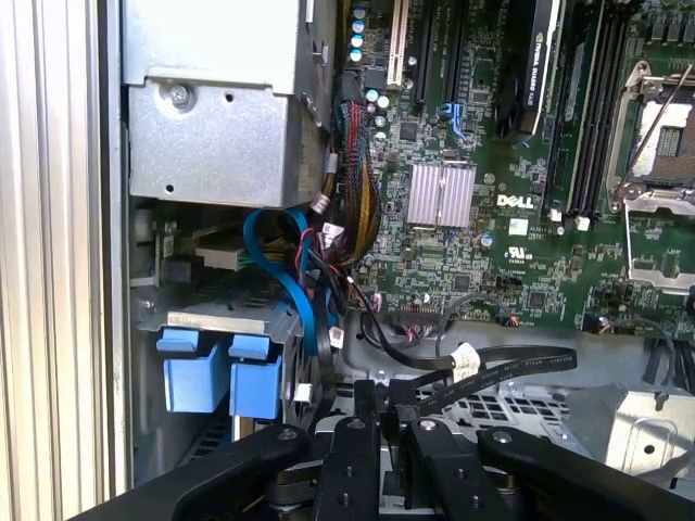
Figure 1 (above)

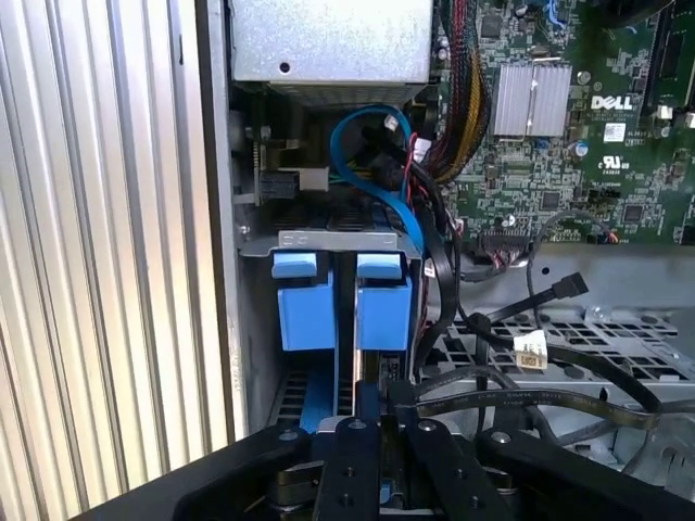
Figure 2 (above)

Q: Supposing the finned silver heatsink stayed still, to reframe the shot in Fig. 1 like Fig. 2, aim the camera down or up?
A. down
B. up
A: A.
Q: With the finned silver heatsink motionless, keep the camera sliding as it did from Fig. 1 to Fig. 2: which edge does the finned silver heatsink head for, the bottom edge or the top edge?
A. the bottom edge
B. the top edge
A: B.
